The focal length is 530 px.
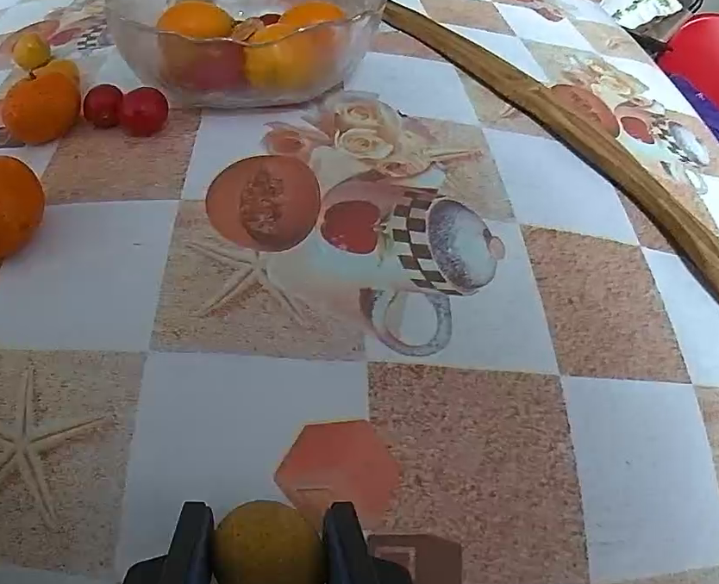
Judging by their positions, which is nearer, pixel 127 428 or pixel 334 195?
pixel 127 428

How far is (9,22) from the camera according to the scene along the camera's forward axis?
29.8 centimetres

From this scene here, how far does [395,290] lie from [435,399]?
0.129ft

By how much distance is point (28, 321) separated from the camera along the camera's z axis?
0.146 m

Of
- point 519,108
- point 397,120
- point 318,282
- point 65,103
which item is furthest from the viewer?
point 519,108

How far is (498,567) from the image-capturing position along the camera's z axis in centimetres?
12.2

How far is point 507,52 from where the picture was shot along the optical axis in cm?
31.2

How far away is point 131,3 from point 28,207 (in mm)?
134

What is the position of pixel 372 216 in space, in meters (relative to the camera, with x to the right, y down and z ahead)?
(0.005, -0.027, 0.192)

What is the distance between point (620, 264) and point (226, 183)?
0.159 meters

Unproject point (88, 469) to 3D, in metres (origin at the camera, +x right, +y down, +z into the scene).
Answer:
(-0.071, 0.046, 0.121)

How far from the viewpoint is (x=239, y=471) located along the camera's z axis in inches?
5.02

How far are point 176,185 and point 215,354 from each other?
79mm

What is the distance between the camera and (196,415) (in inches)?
5.33

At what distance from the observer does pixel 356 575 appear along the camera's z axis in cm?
8.1

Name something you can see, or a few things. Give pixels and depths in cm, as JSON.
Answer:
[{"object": "long curved wooden stick", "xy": [624, 170], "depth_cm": 22.6}, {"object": "small yellow fruit", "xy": [271, 551], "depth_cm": 9.6}]

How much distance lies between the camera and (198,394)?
0.140 m

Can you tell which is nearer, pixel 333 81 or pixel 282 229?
pixel 282 229
